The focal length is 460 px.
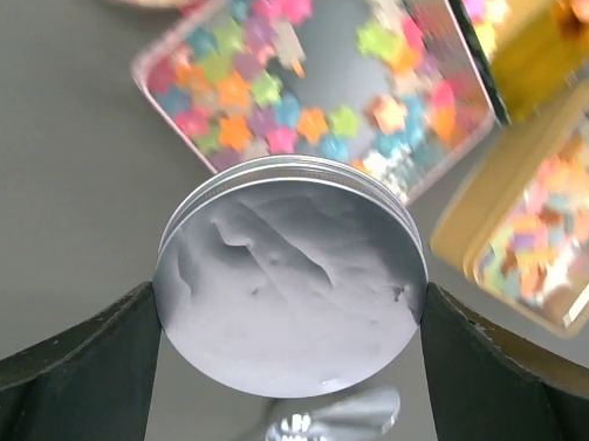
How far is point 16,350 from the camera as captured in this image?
304 mm

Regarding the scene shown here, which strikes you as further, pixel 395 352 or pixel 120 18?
pixel 120 18

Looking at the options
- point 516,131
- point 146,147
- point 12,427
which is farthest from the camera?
point 516,131

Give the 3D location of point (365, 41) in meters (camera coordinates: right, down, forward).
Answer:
(0.048, -0.121, 0.311)

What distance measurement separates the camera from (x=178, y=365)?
13.93 inches

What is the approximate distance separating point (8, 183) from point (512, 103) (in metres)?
0.341

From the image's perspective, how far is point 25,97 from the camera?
10.07 inches

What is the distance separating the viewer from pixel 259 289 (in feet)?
0.445

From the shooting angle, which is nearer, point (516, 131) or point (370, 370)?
point (370, 370)

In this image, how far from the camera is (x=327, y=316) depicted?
0.140m

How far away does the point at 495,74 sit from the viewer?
34.8 cm

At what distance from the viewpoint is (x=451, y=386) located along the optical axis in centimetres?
11.4

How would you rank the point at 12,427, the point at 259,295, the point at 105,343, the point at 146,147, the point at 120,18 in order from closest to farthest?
the point at 12,427, the point at 105,343, the point at 259,295, the point at 120,18, the point at 146,147

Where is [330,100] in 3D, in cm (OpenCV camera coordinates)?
(2.5, -8.3, 31.9)

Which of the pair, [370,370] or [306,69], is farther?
[306,69]

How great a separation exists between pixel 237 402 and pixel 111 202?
0.668 feet

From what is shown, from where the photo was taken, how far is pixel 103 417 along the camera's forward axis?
9.6 centimetres

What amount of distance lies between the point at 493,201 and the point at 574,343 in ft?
1.050

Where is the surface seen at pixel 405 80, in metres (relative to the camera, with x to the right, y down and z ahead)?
(0.079, -0.100, 0.327)

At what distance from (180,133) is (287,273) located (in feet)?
0.574

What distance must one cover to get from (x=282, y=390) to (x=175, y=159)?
18.8 centimetres

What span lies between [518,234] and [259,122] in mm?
279

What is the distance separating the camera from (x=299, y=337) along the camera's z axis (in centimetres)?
14.3
